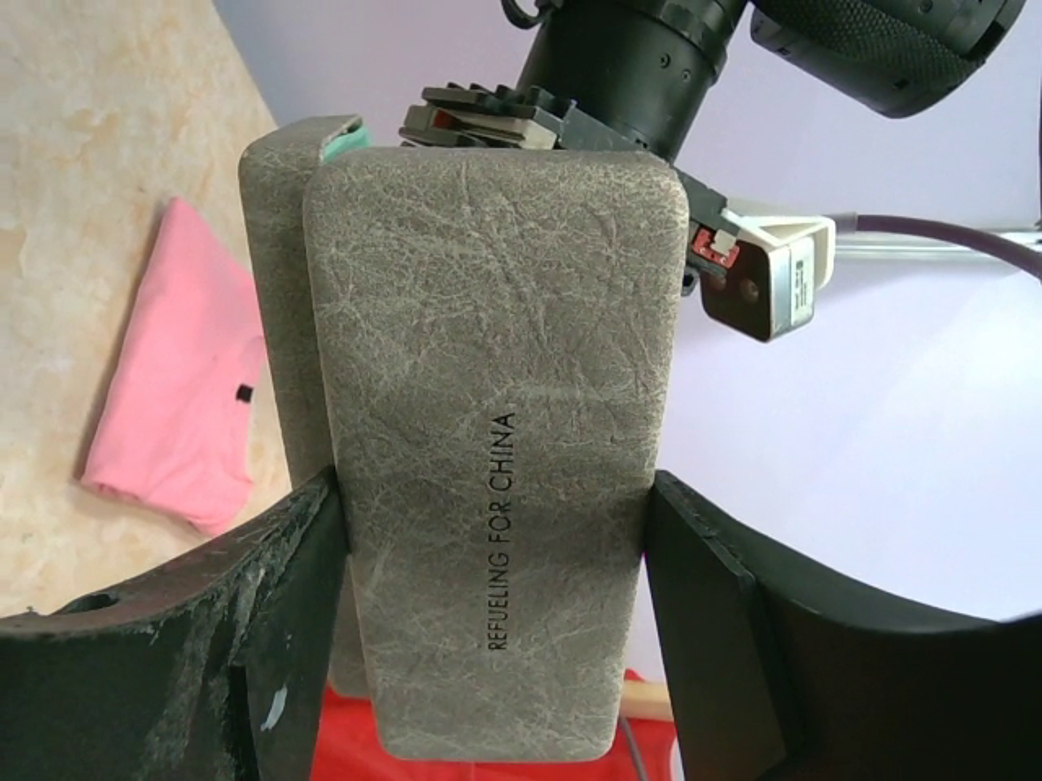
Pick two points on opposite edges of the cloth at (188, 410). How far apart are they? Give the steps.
Actual span: about 23.2 cm
Endpoints: (158, 510), (234, 259)
Span in the image = sqrt((234 - 158)^2 + (510 - 259)^2) = 262 px
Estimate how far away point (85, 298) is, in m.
0.44
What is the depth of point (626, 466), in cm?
12.6
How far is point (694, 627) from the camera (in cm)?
3.7
